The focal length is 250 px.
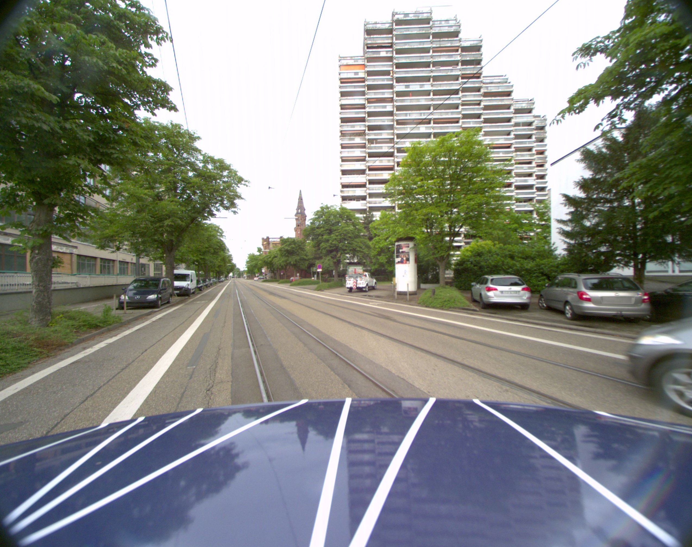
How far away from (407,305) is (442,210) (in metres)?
5.59

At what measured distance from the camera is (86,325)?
25.1 ft

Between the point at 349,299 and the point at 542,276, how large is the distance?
12013mm

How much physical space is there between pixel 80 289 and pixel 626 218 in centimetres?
2781

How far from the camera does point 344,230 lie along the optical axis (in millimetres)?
29137

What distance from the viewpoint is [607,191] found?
1033 cm

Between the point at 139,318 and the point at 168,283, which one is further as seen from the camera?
the point at 168,283

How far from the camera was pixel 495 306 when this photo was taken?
32.7 feet

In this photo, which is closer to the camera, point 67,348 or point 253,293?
point 67,348

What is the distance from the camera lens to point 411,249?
1753 cm

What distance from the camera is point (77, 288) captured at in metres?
15.4

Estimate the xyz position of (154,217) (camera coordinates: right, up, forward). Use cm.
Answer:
(-1244, 362, 1631)

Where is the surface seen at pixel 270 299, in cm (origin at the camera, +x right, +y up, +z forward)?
(-538, -187, 1772)

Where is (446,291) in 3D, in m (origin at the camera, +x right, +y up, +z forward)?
(5.57, -0.99, 13.66)

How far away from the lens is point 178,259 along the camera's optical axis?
1117 inches

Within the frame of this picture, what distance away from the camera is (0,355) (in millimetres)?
4724

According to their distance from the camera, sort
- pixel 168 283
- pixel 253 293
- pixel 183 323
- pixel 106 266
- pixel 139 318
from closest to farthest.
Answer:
pixel 183 323 → pixel 139 318 → pixel 168 283 → pixel 253 293 → pixel 106 266

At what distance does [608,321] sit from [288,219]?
94.5 feet

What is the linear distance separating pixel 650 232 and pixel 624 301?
528 cm

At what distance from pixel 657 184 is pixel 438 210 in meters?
8.01

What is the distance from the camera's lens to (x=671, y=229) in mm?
8984

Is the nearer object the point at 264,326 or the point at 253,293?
the point at 264,326

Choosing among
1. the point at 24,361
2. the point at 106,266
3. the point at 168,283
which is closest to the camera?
the point at 24,361
